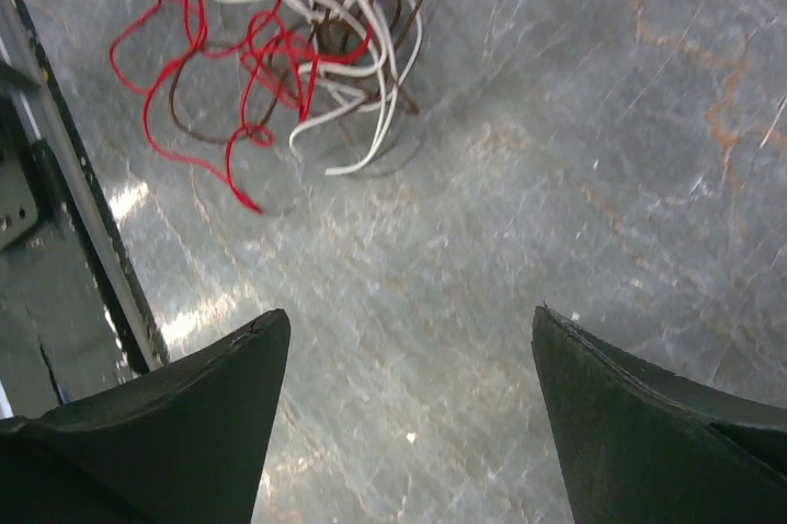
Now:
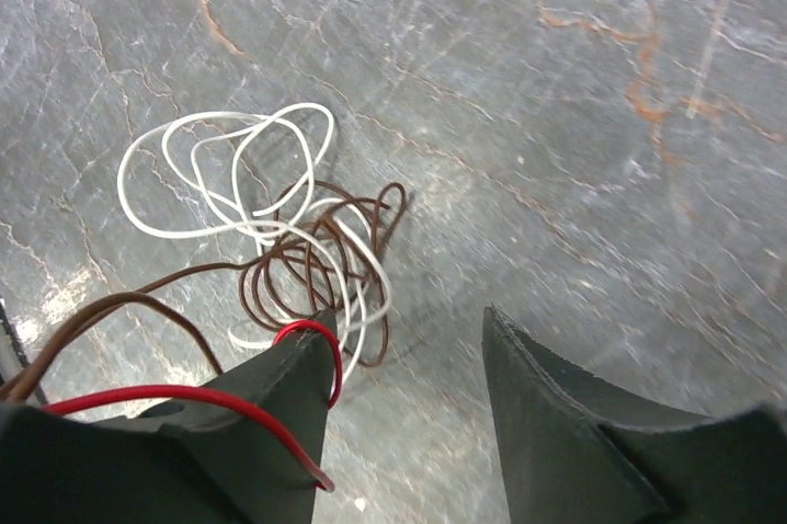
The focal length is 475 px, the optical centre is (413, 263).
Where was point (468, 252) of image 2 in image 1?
[535, 241]
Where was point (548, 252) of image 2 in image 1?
[607, 251]
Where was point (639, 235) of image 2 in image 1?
[693, 247]
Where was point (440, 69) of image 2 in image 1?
[533, 69]
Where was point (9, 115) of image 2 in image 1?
[131, 60]
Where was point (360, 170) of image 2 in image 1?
[446, 153]
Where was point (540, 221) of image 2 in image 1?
[605, 222]
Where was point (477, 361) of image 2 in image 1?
[529, 335]
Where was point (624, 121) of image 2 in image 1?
[698, 141]
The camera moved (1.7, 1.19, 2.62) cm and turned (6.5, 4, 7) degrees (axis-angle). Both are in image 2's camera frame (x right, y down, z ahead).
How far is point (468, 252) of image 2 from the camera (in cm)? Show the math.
In image 1: (535, 241)
Lens distortion: small
Without the rotation = (535, 241) rotated by (-6.5, -4, -7) degrees = (500, 282)
Disparity in x = 500 − 468 = 32 px
Pixels from centre = 500 − 413 = 87 px
Depth = (focal length × move right − pixels from centre × move ahead) / disparity = (475 × 1.7 − 87 × 2.62) / 32 = (807.5 − 227.94) / 32 = 579.56 / 32 = 18.1 cm
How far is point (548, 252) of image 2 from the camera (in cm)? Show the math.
In image 1: (607, 251)
Lens distortion: small
Without the rotation = (607, 251) rotated by (-6.5, -4, -7) degrees = (570, 283)
Disparity in y = 283 − 252 = 31 px
Pixels from centre = 283 − 263 = 20 px
Depth = (focal length × move down − pixels from centre × move ahead) / disparity = (475 × 1.19 − 20 × 2.62) / 31 = (565.25 − 52.4) / 31 = 512.85 / 31 = 16.5 cm
